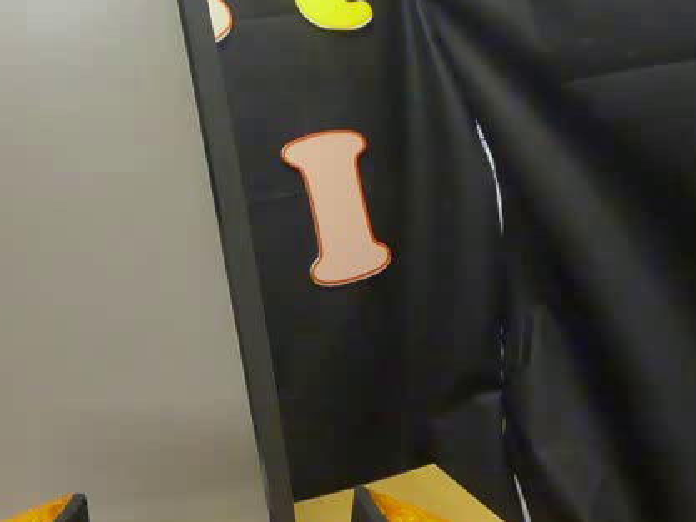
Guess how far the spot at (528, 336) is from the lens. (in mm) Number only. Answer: 1016
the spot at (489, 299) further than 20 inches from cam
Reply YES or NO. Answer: YES
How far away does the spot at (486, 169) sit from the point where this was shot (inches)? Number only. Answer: 41.1
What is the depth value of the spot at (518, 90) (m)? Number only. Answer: 0.906
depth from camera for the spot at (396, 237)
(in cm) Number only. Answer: 102.0
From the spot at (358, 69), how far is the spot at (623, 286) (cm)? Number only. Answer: 66.2
